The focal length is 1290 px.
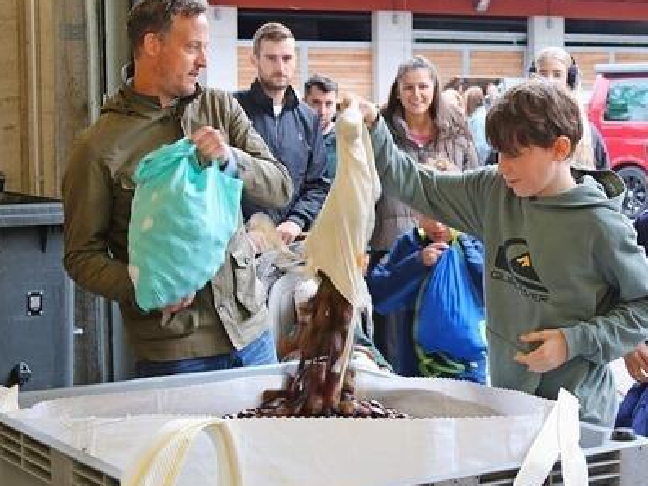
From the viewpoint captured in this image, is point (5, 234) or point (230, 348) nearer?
point (230, 348)

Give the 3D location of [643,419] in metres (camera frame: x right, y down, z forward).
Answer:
(0.82, 0.45, 3.30)

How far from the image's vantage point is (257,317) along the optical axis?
3.54 m

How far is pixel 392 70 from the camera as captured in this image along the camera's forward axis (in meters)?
21.9

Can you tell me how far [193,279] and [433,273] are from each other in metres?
2.45

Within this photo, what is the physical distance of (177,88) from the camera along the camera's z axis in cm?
343

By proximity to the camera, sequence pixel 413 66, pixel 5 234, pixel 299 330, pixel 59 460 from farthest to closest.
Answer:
1. pixel 413 66
2. pixel 5 234
3. pixel 299 330
4. pixel 59 460

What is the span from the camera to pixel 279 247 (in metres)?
3.39

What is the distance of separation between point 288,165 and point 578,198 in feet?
10.7

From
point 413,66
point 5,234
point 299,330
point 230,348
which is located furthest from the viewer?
point 413,66

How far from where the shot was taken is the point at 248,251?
140 inches

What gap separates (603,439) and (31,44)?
15.0 feet

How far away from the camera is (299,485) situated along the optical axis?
7.25 ft

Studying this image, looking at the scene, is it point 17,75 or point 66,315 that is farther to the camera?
point 17,75

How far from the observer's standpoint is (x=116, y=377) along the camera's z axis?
5.92 metres

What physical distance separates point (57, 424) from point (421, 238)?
325 cm

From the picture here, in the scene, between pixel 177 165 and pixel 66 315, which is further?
pixel 66 315

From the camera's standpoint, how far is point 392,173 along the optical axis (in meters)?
2.97

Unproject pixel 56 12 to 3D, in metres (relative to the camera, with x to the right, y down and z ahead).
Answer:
(-1.24, -1.07, 5.98)

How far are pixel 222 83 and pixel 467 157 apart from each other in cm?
1379

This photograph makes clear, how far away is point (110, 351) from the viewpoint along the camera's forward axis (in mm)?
5954

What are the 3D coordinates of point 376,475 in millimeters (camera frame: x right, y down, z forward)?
(88, 393, 2191)

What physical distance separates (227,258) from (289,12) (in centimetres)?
1828
